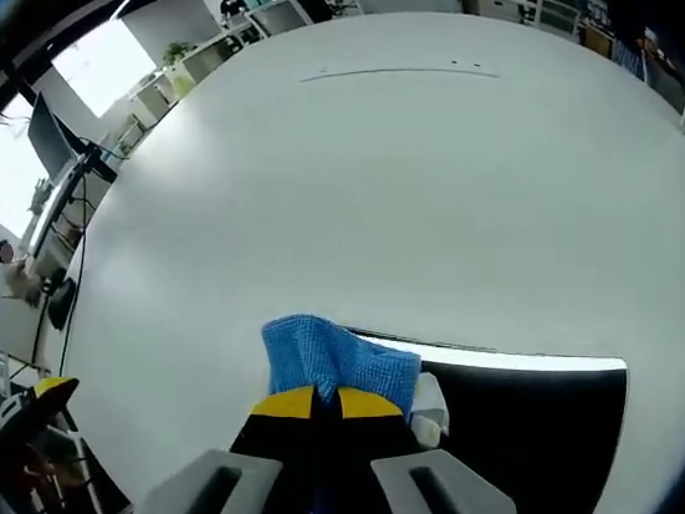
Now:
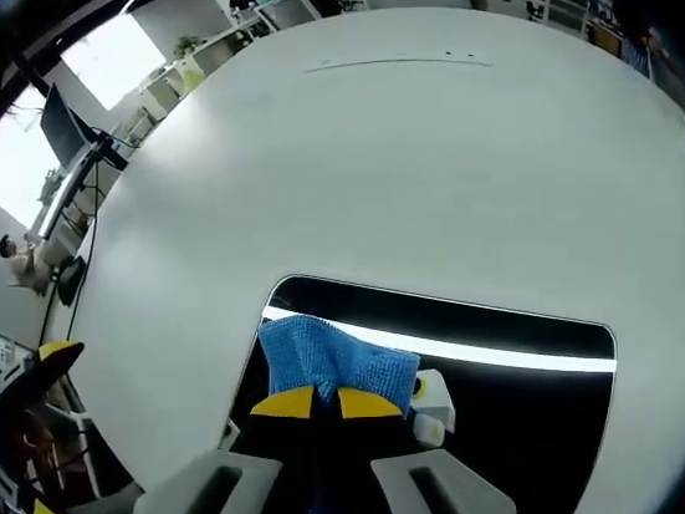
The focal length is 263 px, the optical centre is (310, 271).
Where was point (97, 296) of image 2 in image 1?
[90, 313]
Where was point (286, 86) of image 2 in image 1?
[281, 94]
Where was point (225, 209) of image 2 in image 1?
[222, 225]
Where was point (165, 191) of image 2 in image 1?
[158, 203]
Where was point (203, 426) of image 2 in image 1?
hidden
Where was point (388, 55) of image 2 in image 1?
[384, 63]
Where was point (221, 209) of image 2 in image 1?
[218, 225]
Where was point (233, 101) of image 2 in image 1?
[225, 109]
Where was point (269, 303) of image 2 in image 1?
hidden
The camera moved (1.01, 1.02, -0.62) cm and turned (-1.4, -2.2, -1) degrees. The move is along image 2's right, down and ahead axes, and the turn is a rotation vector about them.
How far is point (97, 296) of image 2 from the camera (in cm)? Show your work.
In image 1: (90, 313)
Lens distortion: too large to triangulate
Depth ≈ 28.7 cm
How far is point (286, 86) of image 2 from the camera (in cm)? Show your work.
In image 1: (281, 94)
Lens distortion: too large to triangulate
Depth ≈ 33.8 cm
